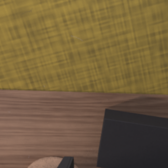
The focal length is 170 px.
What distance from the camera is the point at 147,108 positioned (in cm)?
23.0

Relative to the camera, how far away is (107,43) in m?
0.226

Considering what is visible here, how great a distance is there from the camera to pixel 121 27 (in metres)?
0.220

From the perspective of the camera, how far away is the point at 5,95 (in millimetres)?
256

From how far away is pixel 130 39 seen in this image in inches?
8.70

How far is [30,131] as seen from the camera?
0.261 metres

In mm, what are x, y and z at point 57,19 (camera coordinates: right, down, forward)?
(-30, -78, 231)

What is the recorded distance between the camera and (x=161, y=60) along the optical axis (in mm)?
219

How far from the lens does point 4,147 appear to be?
27.2 centimetres

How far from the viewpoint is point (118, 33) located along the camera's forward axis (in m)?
0.222
